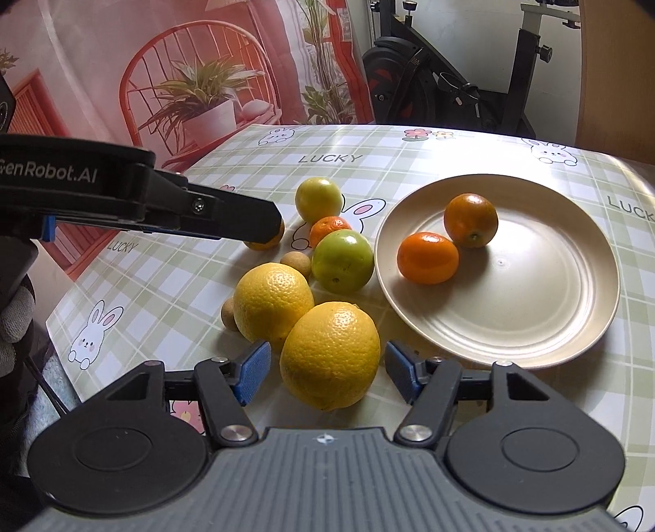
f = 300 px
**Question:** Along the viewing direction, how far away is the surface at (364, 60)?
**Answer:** It's about 42 in away.

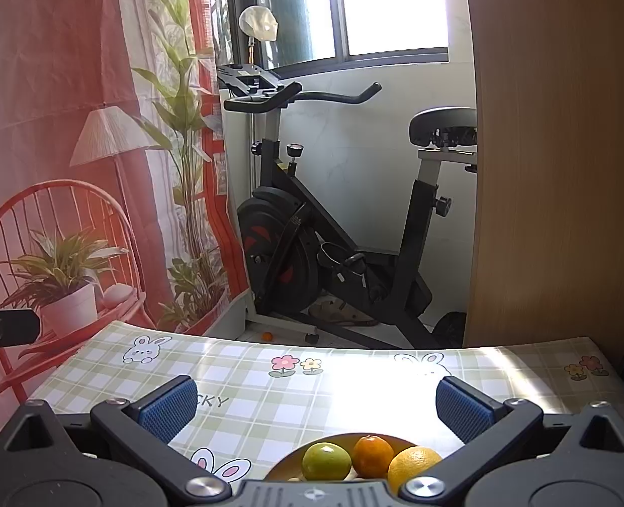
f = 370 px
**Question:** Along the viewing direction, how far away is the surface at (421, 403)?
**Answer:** It's about 16 in away.

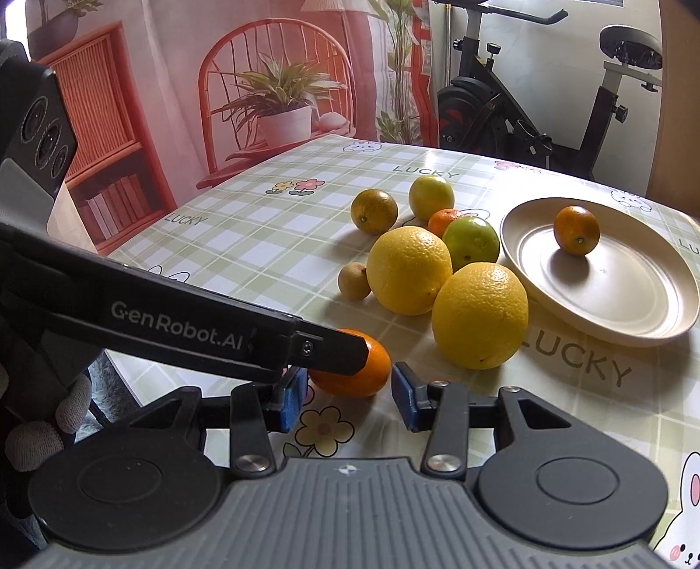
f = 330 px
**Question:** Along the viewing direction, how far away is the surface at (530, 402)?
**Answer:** It's about 3 in away.

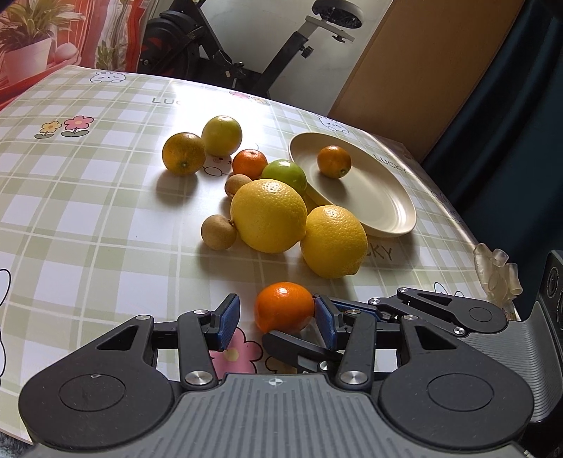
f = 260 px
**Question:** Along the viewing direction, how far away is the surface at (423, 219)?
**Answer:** It's about 15 in away.

